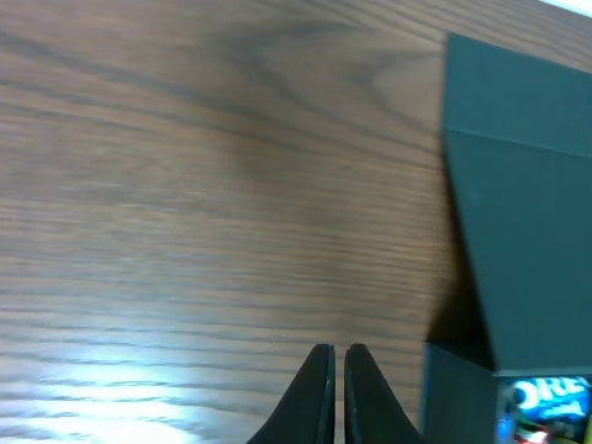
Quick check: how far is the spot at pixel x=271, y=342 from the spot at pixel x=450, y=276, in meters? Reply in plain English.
Around 0.145 meters.
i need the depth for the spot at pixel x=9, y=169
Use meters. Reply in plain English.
Its depth is about 0.240 meters.
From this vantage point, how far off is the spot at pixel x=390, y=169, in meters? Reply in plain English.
Close to 0.292 meters.
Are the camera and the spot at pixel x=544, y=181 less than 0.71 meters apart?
yes
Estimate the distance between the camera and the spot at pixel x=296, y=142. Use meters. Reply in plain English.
0.277 meters or so.
